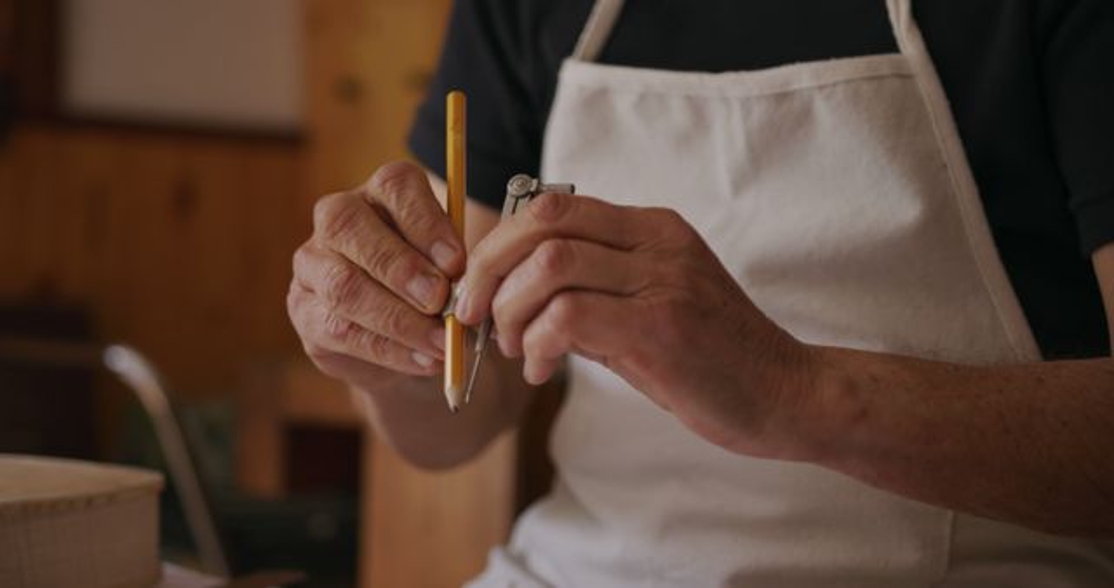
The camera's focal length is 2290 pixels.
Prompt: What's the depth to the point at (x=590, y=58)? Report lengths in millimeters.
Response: 1475 millimeters

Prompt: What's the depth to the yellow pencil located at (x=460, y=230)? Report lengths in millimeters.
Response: 1253 millimeters

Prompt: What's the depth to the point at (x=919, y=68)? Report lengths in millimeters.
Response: 1353 millimeters

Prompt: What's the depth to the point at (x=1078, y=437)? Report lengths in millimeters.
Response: 1208 millimeters

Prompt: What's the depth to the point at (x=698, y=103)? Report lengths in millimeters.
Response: 1418 millimeters

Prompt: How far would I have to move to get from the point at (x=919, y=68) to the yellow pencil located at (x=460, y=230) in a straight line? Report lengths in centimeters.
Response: 30.1 centimeters

